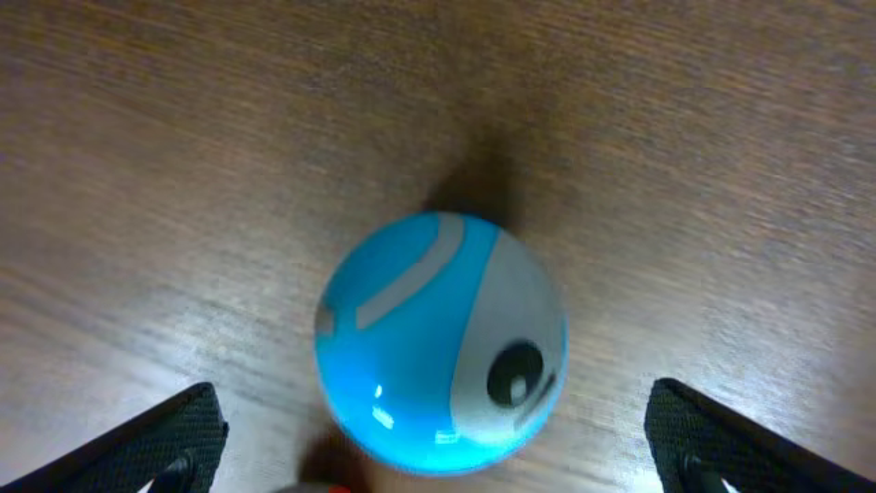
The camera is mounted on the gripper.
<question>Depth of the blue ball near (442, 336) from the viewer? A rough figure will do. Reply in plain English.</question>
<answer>The camera sees the blue ball near (442, 336) at a depth of 8 cm.</answer>
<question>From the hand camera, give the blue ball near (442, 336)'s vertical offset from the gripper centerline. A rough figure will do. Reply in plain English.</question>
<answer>Measured in the wrist cam image, the blue ball near (442, 336)'s vertical distance from the end effector's aim line is 2 cm up.</answer>
